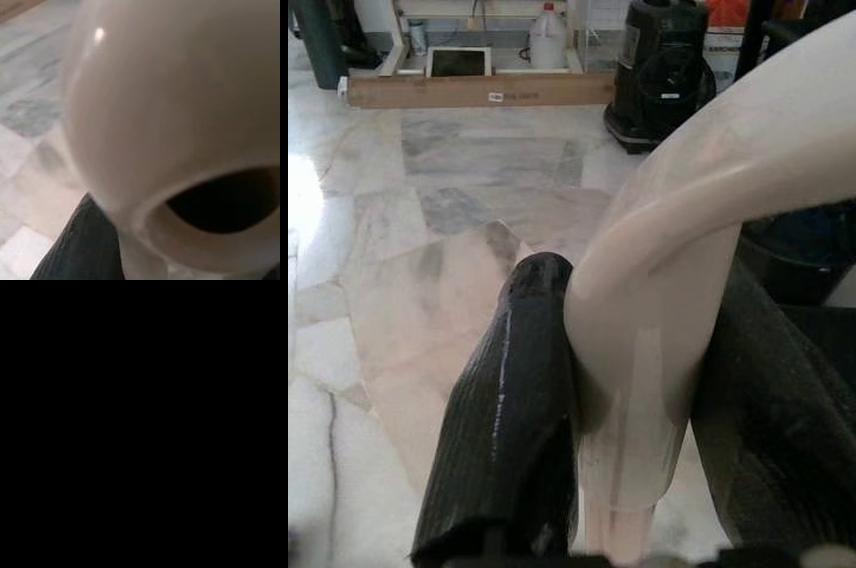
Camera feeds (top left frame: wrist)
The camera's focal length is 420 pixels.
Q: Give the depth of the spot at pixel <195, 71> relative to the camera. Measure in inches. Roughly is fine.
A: approximately 2 inches
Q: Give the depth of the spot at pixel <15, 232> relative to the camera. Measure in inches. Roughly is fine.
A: approximately 40 inches
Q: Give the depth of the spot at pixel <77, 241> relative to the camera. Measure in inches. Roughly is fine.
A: approximately 3 inches
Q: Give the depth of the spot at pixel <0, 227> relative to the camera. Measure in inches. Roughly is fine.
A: approximately 41 inches
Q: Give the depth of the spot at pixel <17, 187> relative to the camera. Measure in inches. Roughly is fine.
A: approximately 44 inches
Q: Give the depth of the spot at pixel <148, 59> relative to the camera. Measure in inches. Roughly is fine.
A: approximately 2 inches
